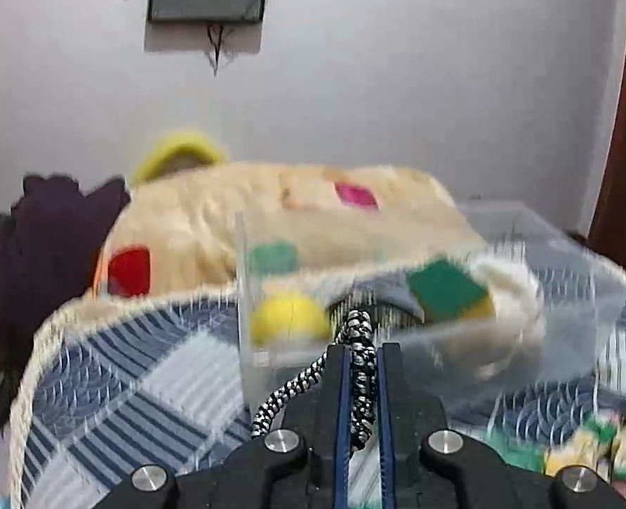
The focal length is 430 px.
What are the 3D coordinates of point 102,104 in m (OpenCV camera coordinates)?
(-0.769, -0.528, 1.356)

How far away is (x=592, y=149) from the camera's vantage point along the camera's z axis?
2.067m

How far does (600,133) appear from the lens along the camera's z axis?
2.027 meters

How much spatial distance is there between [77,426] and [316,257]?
23.5cm

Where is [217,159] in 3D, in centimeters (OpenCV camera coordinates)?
(-35.8, -34.8, 154.0)

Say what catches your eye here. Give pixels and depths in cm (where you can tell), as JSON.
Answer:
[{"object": "yellow ball", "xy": [289, 319], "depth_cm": 24.4}, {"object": "clear bin", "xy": [436, 301]}, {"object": "black-and-white cord", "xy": [361, 385]}]

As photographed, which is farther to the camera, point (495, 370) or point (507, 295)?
point (507, 295)

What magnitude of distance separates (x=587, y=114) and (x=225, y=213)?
7.120 ft

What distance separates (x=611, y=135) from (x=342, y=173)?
2.025 meters

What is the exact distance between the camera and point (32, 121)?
1.291 m

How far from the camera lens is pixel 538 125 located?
1.890 metres

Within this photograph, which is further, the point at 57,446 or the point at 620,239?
the point at 620,239

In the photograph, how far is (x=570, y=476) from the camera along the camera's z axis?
0.195 feet

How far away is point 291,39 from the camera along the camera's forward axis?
1.442 m

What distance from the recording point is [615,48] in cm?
180.5

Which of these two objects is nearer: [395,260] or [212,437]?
[212,437]

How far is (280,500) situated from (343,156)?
1.693m

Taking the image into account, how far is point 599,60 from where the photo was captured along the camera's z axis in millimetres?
1816
